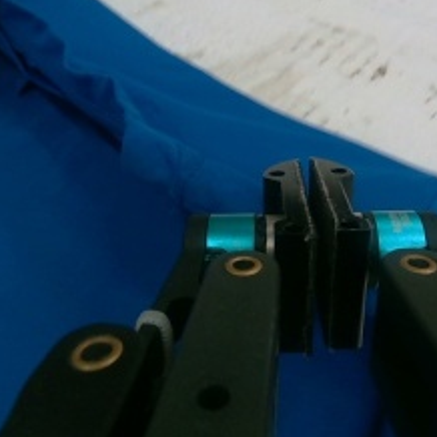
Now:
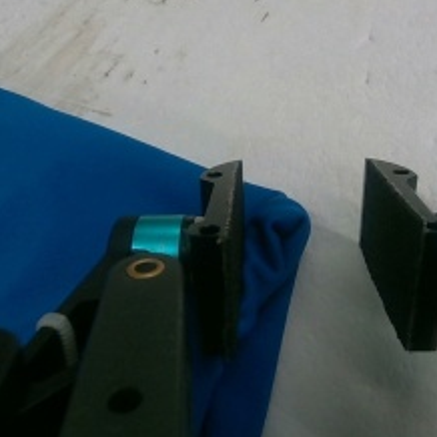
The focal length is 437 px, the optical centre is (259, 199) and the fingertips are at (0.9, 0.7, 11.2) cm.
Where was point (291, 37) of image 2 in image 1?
out of view
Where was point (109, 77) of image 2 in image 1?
[308, 116]
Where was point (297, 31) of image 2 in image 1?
out of view
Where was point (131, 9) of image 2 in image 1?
[324, 72]
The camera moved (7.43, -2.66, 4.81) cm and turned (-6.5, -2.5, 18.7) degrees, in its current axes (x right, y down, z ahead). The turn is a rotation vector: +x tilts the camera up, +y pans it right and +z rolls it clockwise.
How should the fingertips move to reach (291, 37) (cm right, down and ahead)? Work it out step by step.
Same point in image 1: out of view, so can't triangulate
Depth by eye ≈ 15.5 cm
Right of the camera = (x - centre x) * depth / focal length = (291 - 259) * 15.5 / 437 = 1.1 cm
Down from the camera = (y - centre y) * depth / focal length = (37 - 199) * 15.5 / 437 = -5.7 cm
From the fingertips = (right, down, depth) - fingertips = (1.1, -5.7, 15.5) - (0.9, 0.7, 11.2) = (0.2, -6.4, 4.3) cm
Between the fingers? no
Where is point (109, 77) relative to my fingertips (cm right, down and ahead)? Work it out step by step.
Same point in image 1: (308, 116)
Lens distortion: small
Without the rotation = (308, 116) rotated by (6.5, 2.5, -18.7) degrees = (290, 49)
Parallax in x = 290 - 109 = 181 px
Pixels from centre = 290 - 259 = 31 px
Depth = (focal length * move right - pixels from centre * move ahead) / parallax = (437 * 7.43 - 31 * 4.81) / 181 = (3246.91 - 149.11) / 181 = 3097.8 / 181 = 17.1 cm
Right of the camera = (x - centre x) * depth / focal length = (109 - 259) * 17.1 / 437 = -5.9 cm
Down from the camera = (y - centre y) * depth / focal length = (77 - 199) * 17.1 / 437 = -4.8 cm
From the fingertips = (right, down, depth) - fingertips = (-5.9, -4.8, 17.1) - (0.9, 0.7, 11.2) = (-6.8, -5.5, 5.9) cm
Between the fingers? no
